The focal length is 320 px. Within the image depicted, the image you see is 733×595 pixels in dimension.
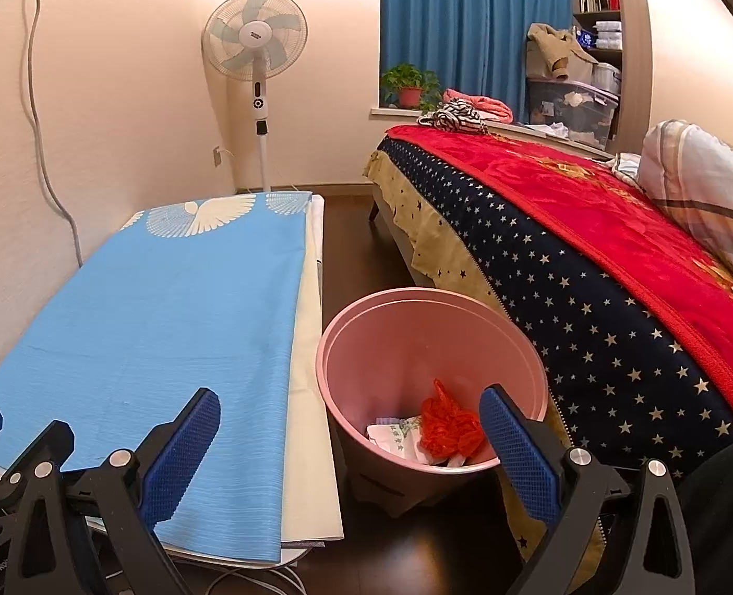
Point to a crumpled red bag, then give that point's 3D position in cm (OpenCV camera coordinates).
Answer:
(448, 426), at (12.0, 18.4, 42.6)

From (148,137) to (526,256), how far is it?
94.8 cm

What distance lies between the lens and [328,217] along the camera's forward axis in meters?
1.537

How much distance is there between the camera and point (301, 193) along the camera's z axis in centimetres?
67.0

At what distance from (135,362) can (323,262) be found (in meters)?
0.937

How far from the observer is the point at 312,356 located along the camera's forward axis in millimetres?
311

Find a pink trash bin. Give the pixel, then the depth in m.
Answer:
(349, 336), 0.381 m

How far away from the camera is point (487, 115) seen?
1.564 m

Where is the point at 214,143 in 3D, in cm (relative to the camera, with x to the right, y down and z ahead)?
(-68.4, -71.2, 122.4)

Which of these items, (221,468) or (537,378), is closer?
(221,468)

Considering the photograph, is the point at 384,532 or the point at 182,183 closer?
the point at 384,532

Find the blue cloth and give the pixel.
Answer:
[156, 315]

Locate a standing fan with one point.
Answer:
[257,49]

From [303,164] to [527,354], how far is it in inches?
62.22

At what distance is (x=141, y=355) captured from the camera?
0.290 metres

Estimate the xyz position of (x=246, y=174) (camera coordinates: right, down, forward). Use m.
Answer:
(-0.651, -0.682, 1.586)

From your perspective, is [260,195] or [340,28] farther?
[340,28]

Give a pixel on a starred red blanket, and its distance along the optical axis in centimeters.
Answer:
(609,274), 23.8 centimeters

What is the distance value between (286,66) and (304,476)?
1.489 meters

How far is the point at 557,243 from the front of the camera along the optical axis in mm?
304

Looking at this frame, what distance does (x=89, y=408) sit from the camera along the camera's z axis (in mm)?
220

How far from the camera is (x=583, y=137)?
1698 mm
